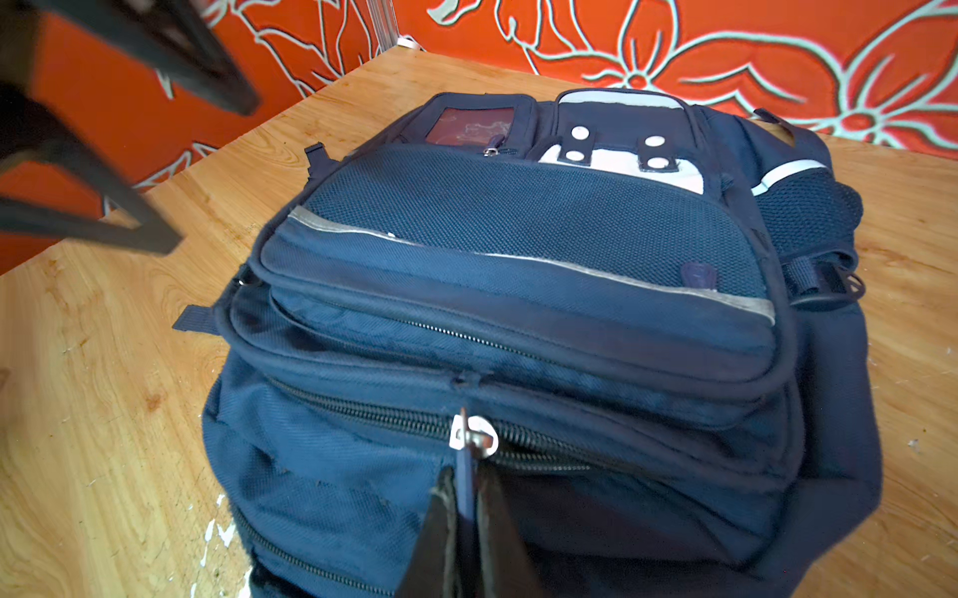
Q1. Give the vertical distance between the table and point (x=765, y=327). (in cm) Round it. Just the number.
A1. 10

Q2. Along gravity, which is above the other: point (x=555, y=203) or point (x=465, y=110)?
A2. point (x=555, y=203)

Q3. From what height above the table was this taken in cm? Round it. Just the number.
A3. 23

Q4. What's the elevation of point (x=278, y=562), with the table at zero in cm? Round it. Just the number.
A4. 7

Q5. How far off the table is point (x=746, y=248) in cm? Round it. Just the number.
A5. 10

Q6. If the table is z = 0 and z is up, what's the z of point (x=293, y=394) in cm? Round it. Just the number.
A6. 11

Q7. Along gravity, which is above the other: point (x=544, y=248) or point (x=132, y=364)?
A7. point (x=544, y=248)

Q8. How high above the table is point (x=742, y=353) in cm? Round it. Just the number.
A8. 11

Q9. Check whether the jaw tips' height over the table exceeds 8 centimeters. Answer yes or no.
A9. Yes.

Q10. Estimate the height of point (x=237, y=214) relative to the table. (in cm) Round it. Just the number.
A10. 0

